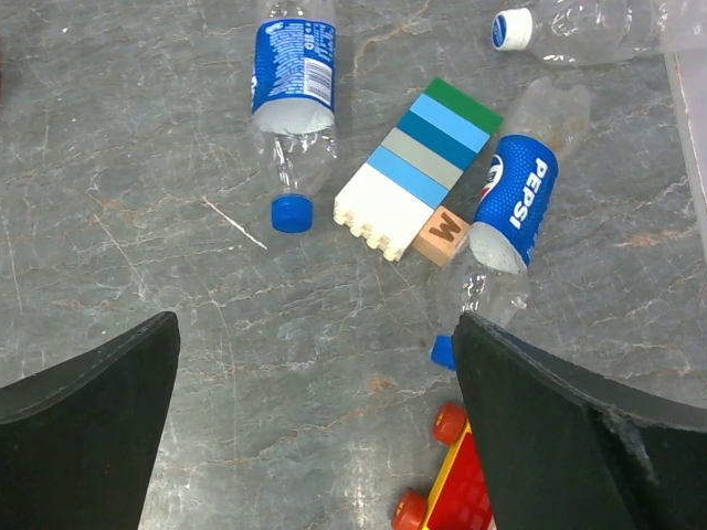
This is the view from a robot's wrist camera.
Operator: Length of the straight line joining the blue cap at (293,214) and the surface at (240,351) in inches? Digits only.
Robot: 4.3
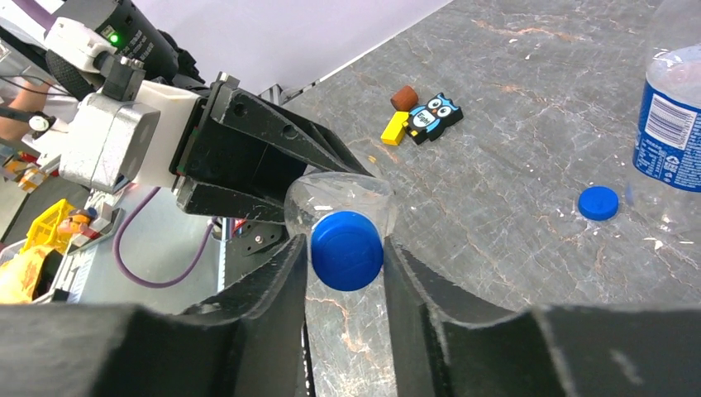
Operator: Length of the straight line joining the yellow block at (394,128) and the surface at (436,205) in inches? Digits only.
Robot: 5.4
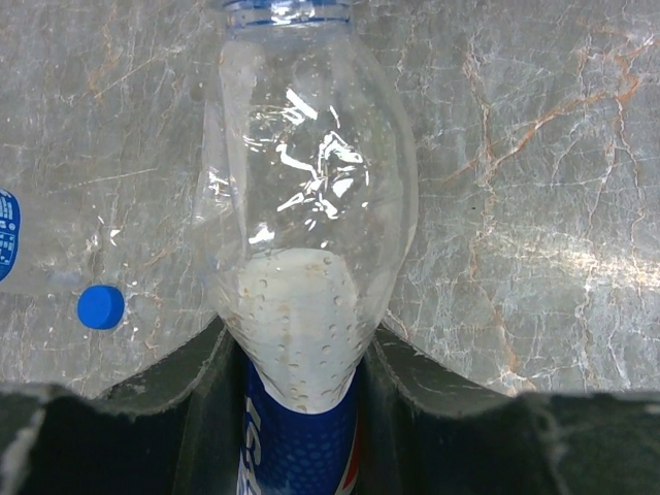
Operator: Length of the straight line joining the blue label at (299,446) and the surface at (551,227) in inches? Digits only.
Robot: 7.5
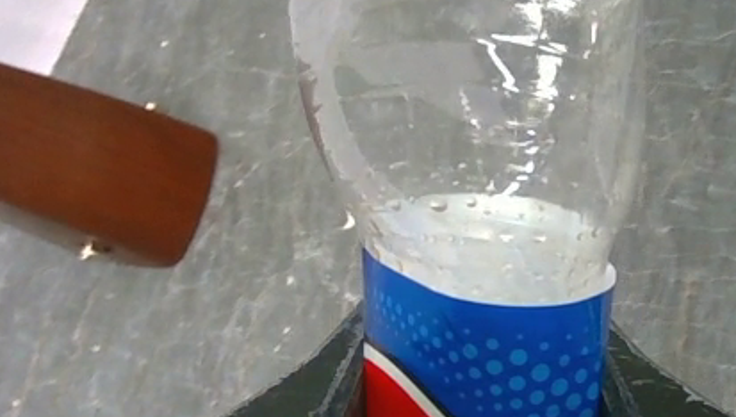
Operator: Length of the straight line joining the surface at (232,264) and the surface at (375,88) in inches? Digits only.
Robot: 14.4
